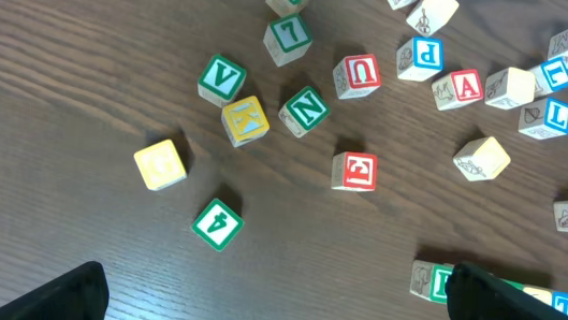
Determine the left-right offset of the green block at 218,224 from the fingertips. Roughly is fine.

4 cm to the left

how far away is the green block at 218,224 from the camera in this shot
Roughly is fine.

27 cm

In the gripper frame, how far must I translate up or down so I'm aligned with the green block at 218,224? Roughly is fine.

9 cm down

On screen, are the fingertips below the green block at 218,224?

yes

